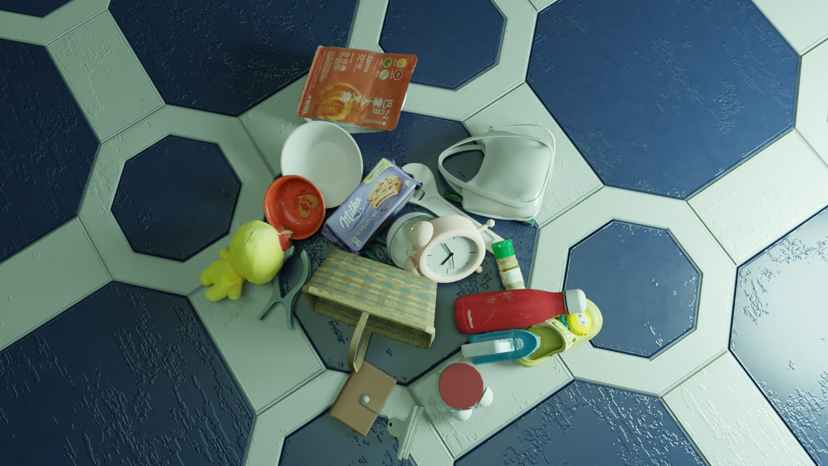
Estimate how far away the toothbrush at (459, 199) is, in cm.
118.9
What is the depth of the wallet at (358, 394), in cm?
113.9
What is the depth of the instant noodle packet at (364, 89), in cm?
117.6
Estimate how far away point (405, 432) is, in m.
1.094
